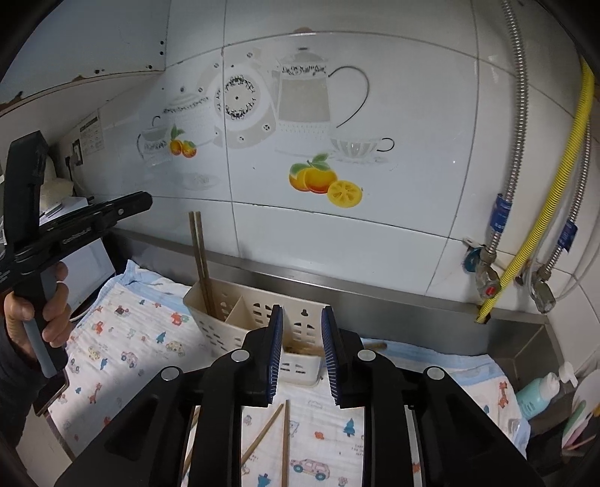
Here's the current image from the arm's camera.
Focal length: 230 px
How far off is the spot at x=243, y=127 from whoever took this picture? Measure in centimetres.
Its depth is about 27.9 centimetres.
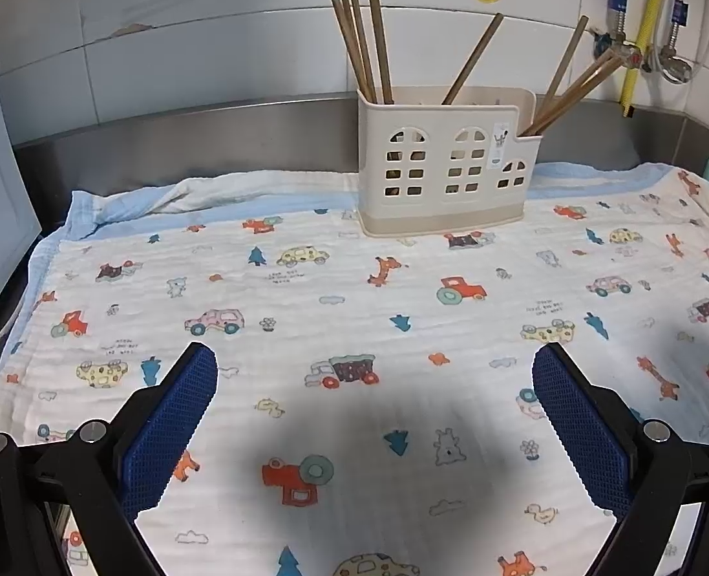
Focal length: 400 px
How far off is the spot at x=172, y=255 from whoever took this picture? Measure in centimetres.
Its depth is about 38.8 centimetres.
